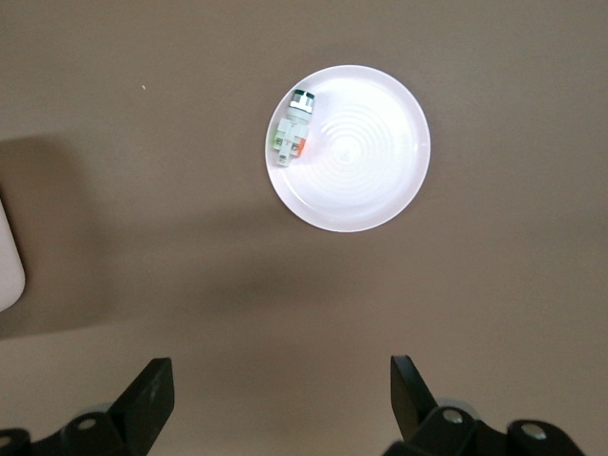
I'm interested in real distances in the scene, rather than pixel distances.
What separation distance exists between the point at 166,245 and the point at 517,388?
48.9 cm

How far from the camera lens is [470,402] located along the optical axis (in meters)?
0.481

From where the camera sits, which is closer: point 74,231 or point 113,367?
point 74,231

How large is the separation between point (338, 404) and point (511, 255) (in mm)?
294

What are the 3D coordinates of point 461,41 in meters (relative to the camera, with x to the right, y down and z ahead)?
(0.173, -0.205, 0.403)

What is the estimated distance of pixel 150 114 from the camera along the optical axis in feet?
1.455

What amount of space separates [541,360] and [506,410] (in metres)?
0.081

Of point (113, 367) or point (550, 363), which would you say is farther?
point (113, 367)

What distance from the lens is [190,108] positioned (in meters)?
0.439

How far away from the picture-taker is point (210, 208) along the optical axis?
1.507ft

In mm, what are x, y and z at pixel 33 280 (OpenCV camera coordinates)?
(-363, 71, 495)

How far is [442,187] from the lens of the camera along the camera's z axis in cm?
43.4

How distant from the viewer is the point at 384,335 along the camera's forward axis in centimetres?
47.2

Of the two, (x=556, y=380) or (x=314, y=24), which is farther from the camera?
(x=556, y=380)

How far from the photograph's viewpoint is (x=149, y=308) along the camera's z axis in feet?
1.610

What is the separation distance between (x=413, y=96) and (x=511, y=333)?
0.316 meters

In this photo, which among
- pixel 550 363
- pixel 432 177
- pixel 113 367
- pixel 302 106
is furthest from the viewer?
pixel 113 367

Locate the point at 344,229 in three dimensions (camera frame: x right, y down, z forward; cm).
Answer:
(4.8, 0.2, 43.8)

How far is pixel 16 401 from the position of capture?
534 mm

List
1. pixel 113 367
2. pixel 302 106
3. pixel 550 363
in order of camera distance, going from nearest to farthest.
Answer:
pixel 302 106 < pixel 550 363 < pixel 113 367

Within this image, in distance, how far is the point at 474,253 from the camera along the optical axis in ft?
1.459

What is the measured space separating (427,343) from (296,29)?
0.411 meters

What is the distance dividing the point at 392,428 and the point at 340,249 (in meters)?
0.260
